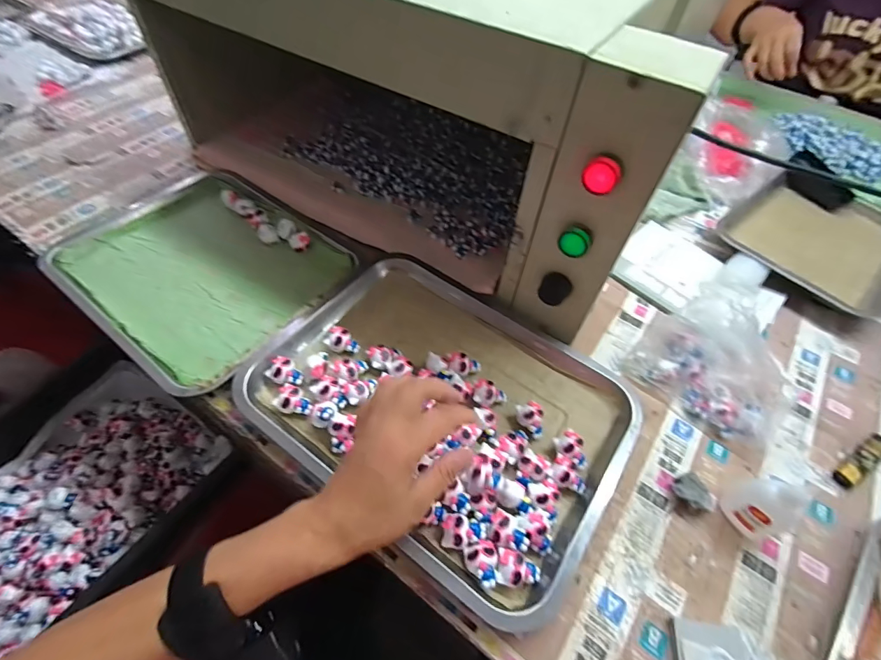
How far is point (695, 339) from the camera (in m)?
0.37
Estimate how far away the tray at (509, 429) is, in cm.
42.3
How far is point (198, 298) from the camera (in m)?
0.50
